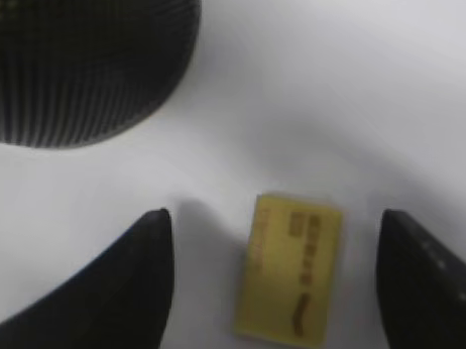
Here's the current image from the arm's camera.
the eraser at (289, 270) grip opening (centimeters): 2
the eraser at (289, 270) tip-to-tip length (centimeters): 3
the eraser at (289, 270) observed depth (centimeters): 12
